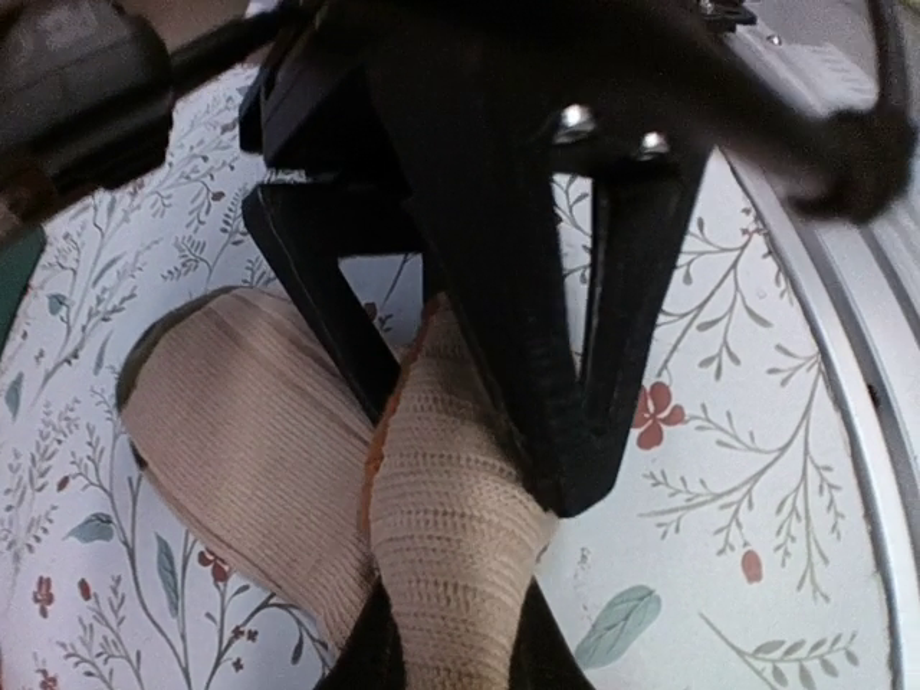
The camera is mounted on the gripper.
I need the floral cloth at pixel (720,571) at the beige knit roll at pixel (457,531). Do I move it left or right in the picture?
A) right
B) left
B)
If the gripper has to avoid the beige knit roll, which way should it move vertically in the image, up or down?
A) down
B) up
A)
